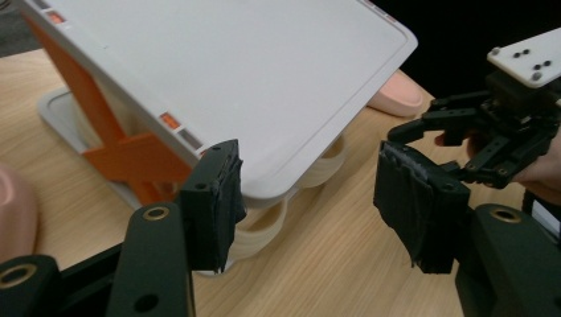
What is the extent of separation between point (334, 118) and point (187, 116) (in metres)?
0.083

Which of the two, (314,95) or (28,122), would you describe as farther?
(28,122)

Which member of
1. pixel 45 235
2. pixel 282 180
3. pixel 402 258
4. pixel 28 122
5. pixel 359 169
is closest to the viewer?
pixel 282 180

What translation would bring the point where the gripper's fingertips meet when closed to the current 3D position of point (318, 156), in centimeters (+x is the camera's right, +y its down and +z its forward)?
(1.0, -0.3, 3.9)

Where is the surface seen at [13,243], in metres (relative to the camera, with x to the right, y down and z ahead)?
(-0.190, 0.061, 0.204)

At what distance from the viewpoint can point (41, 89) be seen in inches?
12.12

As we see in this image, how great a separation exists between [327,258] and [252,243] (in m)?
0.108

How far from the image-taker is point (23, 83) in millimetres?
305

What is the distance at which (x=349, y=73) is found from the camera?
0.202m

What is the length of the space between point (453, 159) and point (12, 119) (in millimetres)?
578

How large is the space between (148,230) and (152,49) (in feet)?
0.413

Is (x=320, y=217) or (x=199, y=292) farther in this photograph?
(x=320, y=217)

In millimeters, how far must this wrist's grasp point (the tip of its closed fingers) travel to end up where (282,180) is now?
27

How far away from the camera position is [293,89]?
0.573ft

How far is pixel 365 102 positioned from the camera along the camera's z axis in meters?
0.188

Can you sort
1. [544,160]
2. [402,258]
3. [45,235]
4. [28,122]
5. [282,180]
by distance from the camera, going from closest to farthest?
[282,180]
[45,235]
[544,160]
[28,122]
[402,258]

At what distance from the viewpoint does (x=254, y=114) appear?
6.08 inches

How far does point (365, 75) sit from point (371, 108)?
0.918 ft

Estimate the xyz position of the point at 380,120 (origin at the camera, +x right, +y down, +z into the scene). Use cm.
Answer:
(16.1, -6.1, 46.2)

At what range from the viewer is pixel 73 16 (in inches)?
5.88

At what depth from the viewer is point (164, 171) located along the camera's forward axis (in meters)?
0.164

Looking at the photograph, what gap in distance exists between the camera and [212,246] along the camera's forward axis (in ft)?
0.247

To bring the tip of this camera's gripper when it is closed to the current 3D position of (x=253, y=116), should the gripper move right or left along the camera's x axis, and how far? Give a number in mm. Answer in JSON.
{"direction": "left", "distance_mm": 24}

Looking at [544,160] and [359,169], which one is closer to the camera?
[544,160]

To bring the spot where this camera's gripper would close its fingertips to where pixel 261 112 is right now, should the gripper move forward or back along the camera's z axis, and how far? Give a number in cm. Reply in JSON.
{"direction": "forward", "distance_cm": 4.5}

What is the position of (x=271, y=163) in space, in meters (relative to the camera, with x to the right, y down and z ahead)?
(-0.004, 0.002, 0.140)

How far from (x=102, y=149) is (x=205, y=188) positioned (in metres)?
0.182
